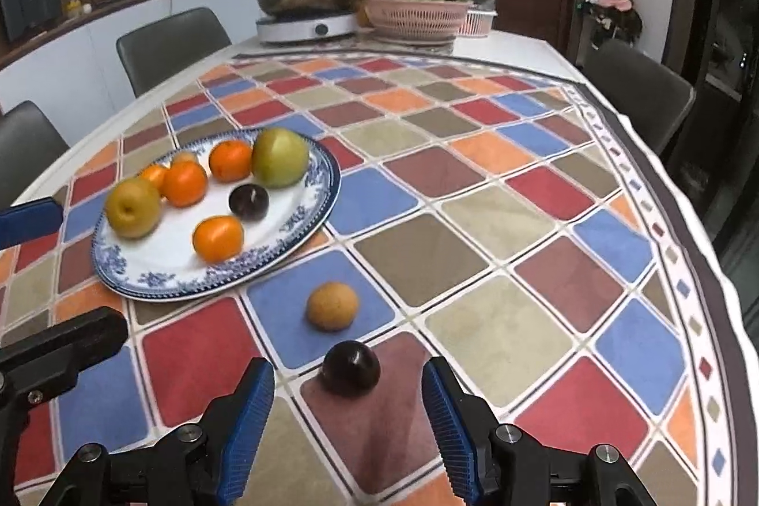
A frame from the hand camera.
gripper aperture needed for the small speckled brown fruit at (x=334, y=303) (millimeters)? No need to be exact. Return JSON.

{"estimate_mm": 26}

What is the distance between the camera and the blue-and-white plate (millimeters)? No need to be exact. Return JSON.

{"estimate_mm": 227}

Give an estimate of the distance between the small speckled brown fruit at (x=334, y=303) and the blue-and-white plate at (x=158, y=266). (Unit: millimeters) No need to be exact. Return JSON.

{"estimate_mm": 137}

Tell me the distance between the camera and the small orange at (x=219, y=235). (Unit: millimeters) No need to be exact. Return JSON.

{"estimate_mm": 216}

